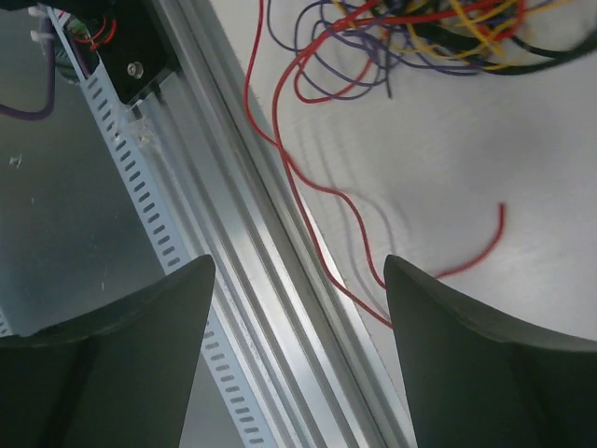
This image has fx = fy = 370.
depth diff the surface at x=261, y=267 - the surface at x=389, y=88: 7 cm
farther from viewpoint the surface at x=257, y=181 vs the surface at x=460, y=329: the surface at x=257, y=181
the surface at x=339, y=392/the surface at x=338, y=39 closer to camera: the surface at x=338, y=39
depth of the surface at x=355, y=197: 26 cm
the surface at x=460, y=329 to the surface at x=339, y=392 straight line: 23 cm
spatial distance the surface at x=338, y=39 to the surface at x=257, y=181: 12 cm
